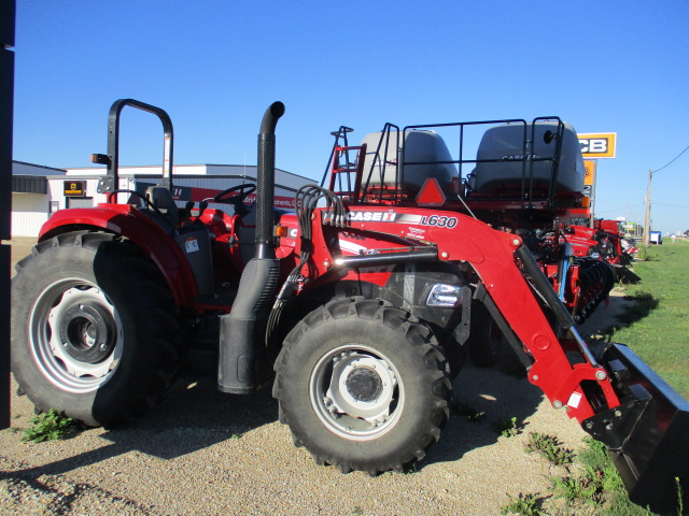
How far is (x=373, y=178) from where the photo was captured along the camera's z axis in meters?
8.46

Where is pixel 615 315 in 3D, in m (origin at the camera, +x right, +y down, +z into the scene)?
(4.84, 1.03, 10.20)

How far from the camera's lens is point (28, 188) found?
30.6 m

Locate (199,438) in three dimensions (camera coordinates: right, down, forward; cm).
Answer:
(-99, 123, 388)

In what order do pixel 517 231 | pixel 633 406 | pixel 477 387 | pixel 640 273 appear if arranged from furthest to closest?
pixel 640 273 → pixel 517 231 → pixel 477 387 → pixel 633 406

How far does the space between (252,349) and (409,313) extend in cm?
101

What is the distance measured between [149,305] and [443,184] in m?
5.71

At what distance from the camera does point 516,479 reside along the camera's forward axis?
3.38 m

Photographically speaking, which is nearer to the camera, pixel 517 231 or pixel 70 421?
pixel 70 421

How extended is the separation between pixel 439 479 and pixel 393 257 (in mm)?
1363

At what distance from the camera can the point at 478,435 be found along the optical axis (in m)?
4.04

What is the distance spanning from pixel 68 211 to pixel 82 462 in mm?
1888

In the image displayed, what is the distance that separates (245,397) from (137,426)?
912 mm

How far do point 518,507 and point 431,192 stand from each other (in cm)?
308

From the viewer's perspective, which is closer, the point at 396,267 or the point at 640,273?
the point at 396,267

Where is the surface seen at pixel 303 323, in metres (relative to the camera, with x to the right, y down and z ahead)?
(-0.25, 0.40, 3.50)

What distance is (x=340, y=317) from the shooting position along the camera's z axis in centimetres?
339

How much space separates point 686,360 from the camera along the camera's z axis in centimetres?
638

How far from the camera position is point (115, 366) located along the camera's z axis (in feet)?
13.1

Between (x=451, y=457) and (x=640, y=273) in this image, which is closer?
(x=451, y=457)

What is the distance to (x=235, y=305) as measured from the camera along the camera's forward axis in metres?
3.63

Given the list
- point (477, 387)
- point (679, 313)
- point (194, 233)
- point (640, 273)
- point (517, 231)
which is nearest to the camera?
point (194, 233)

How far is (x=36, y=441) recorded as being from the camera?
12.4 ft
